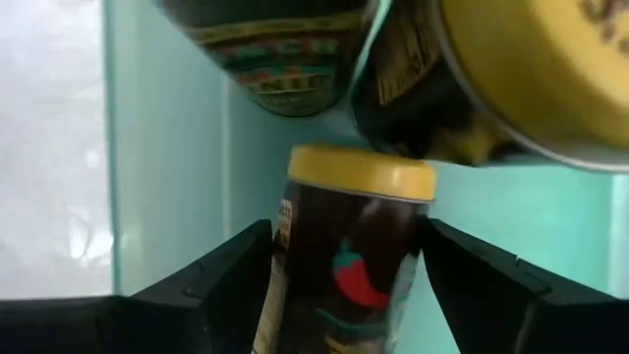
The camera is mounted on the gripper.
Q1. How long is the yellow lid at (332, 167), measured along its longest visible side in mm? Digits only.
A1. 41

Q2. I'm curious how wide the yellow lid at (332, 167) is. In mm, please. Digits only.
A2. 11

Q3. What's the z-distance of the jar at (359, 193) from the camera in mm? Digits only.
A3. 82

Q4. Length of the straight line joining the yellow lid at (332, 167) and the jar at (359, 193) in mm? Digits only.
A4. 10

